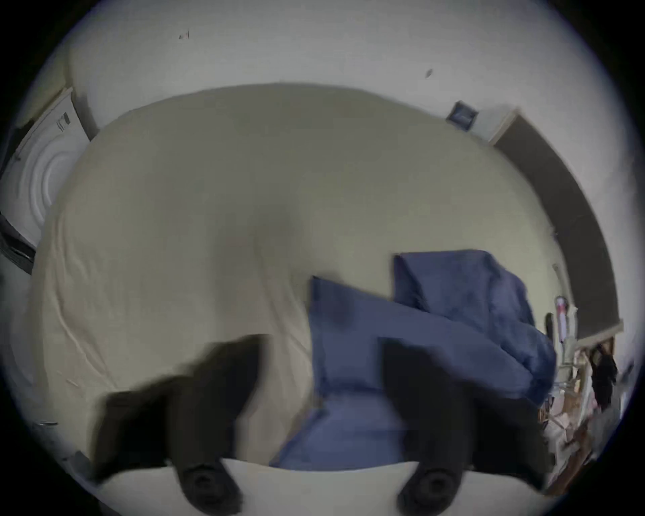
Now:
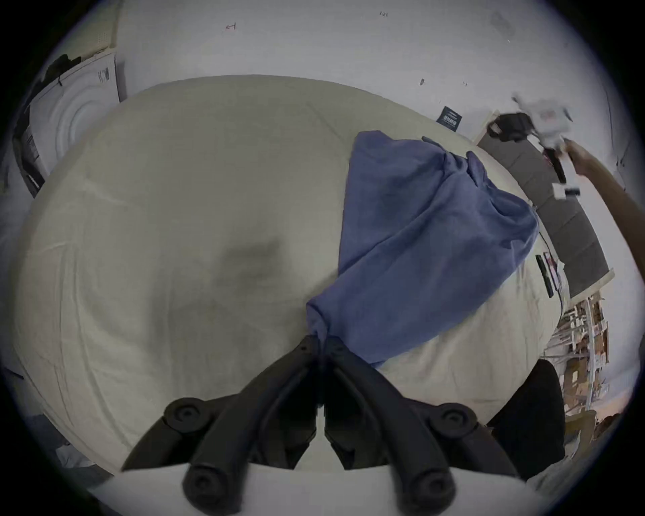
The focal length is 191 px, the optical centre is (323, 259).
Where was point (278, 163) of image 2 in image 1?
[196, 357]
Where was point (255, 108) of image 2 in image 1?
[178, 196]
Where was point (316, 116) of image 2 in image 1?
[254, 202]
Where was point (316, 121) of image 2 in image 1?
[250, 220]
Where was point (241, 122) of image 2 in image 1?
[156, 250]
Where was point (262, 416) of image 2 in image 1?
on the gripper
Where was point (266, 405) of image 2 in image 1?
on the gripper
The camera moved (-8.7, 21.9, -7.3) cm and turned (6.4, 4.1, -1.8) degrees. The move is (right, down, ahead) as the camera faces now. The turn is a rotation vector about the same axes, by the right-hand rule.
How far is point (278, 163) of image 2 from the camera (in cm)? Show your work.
In image 1: (196, 357)
Lens distortion: too large to triangulate
Depth ≈ 19.9 cm
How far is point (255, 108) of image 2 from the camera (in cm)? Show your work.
In image 1: (178, 196)
Lens distortion: too large to triangulate
Depth ≈ 27.6 cm
